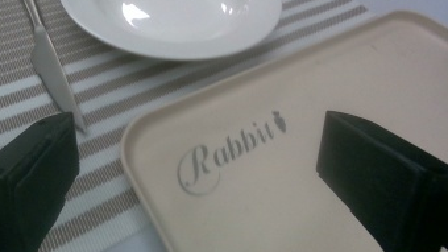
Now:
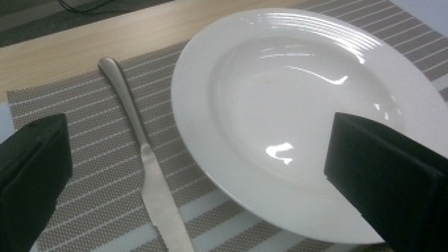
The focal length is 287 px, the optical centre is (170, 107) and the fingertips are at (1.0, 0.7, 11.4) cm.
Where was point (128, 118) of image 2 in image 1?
[28, 11]
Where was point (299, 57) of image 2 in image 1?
out of view
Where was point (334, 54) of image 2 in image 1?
out of view
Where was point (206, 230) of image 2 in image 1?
[84, 78]
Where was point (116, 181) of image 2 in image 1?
[11, 50]
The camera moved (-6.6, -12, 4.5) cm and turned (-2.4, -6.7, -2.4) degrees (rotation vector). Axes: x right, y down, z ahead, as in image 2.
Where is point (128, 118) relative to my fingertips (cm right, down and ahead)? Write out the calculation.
In image 1: (28, 11)
Lens distortion: small
Without the rotation = (28, 11) rotated by (2.4, 6.7, 2.4) degrees = (70, -3)
Parallax in y = -3 - 118 = -121 px
Pixels from centre = -3 - 107 = -110 px
Depth = (focal length · move down - pixels from centre · move ahead) / parallax = (287 · (-12) - (-110) · 4.5) / (-121) = (-3444 - (-495)) / (-121) = -2949 / (-121) = 24.4 cm
Right of the camera = (x - centre x) · depth / focal length = (128 - 170) · 24.4 / 287 = -3.6 cm
Down from the camera = (y - centre y) · depth / focal length = (118 - 107) · 24.4 / 287 = 0.9 cm
Offset = (right, down, depth) - fingertips = (-3.6, 0.9, 24.4) - (1.0, 0.7, 11.4) = (-4.6, 0.2, 13.0) cm
Between the fingers? no
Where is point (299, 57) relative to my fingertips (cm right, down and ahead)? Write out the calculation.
In image 1: out of view, so can't triangulate
Estimated depth ≈ 27.2 cm
Right of the camera ≈ 12.4 cm
Down from the camera ≈ -4.7 cm
Offset = (right, down, depth) - fingertips = (12.4, -4.7, 27.2) - (1.0, 0.7, 11.4) = (11.4, -5.4, 15.8) cm
Between the fingers? no
